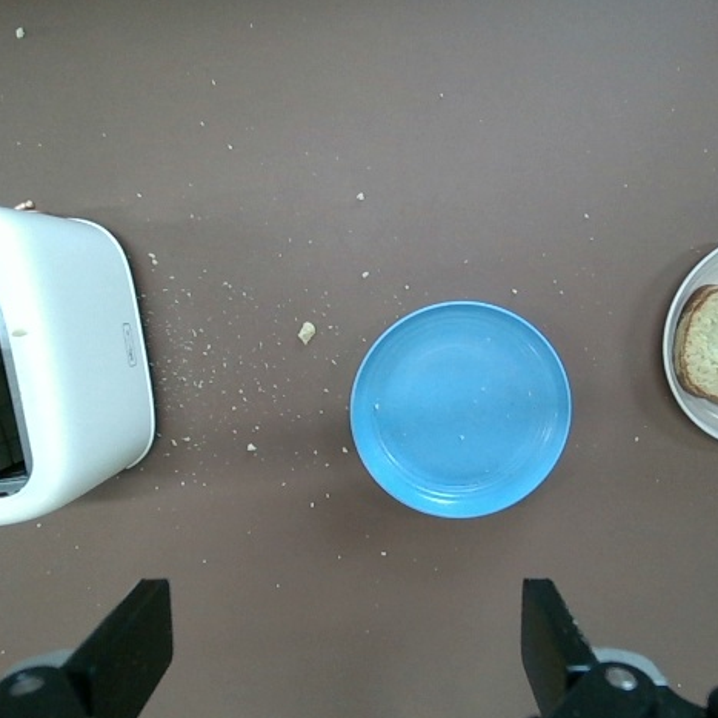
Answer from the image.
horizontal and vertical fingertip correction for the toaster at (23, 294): Left by 22.9cm, then up by 9.0cm.
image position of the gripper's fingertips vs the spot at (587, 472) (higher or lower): Lower.
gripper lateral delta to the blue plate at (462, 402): Right by 7.9cm.
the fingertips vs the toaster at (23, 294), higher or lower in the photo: Lower.
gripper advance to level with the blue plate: 38.6cm.
